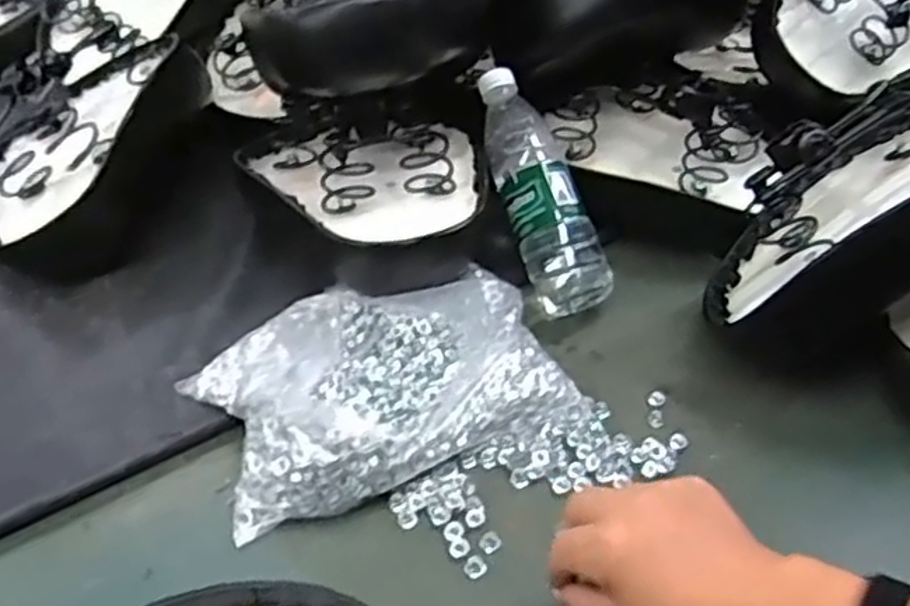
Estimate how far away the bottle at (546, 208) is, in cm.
73.9
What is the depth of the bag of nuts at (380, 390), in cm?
61.7
